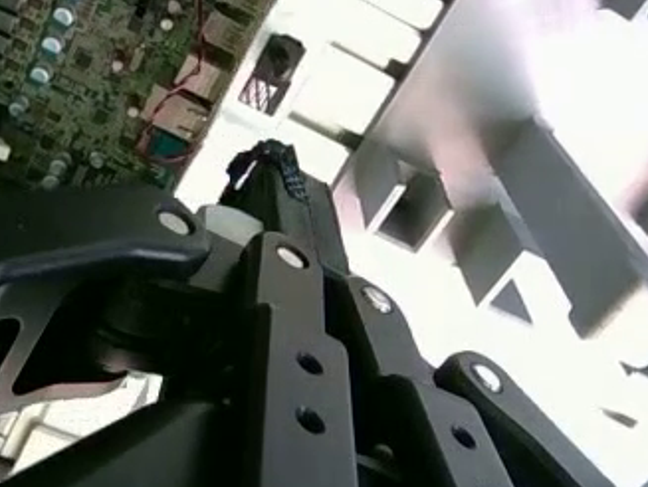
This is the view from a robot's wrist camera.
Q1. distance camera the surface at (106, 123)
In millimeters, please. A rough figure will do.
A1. Its depth is about 350 millimeters.

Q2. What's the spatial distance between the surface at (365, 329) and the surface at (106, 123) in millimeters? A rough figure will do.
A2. About 261 millimeters.

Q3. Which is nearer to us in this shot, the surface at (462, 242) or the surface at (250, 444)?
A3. Should be the surface at (250, 444).

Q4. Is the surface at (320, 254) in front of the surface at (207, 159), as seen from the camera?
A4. yep

